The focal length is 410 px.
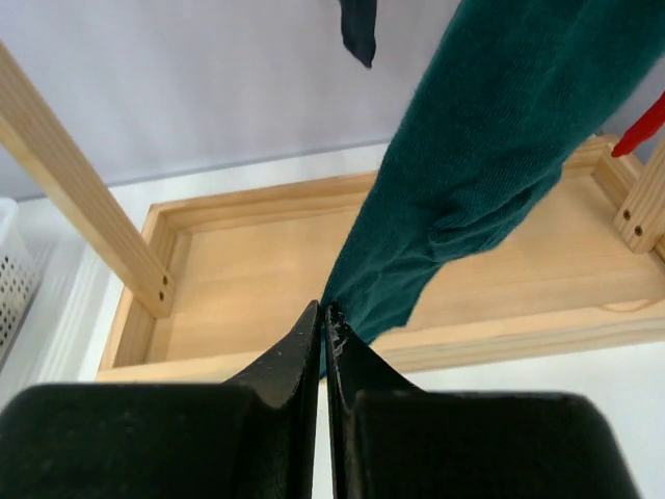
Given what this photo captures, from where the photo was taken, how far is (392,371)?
0.286 ft

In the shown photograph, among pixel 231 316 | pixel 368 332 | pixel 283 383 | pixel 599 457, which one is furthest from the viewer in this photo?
pixel 231 316

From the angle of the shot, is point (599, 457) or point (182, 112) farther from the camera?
point (182, 112)

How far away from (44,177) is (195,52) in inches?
11.88

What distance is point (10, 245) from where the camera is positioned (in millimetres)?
454

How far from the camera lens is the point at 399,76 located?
0.562 metres

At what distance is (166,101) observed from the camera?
0.568 metres

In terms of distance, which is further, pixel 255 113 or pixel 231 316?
pixel 255 113

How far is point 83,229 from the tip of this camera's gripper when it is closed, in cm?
28.4

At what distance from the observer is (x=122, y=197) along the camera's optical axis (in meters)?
0.617

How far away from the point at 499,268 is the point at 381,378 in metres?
0.388

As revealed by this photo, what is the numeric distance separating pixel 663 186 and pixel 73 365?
0.613 meters

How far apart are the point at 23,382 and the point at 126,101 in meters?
0.377

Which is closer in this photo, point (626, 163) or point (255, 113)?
point (626, 163)

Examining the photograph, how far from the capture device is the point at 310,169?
0.595 m

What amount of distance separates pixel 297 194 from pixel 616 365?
36.7 cm

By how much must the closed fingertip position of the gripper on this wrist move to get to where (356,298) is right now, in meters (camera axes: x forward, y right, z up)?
(0.000, 0.013, 0.003)

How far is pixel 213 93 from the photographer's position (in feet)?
1.848

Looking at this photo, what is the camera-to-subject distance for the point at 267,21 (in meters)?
0.498

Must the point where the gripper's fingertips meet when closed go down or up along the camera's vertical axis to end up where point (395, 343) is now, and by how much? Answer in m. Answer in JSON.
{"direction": "down", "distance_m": 0.056}

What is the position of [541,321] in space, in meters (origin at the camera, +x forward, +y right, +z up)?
(0.337, 0.175, -0.057)

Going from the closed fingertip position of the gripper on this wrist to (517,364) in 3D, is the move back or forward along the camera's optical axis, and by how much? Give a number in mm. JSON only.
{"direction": "forward", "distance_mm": 218}

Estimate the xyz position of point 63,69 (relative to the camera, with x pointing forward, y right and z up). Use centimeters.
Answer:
(52.6, -35.1, 24.0)

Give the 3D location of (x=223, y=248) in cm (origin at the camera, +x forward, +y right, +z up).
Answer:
(50.6, -13.5, 0.5)

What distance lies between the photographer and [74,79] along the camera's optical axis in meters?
0.536

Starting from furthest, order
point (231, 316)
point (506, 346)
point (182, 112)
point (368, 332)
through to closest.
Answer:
point (182, 112)
point (231, 316)
point (506, 346)
point (368, 332)

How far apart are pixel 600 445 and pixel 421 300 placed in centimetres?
39.8
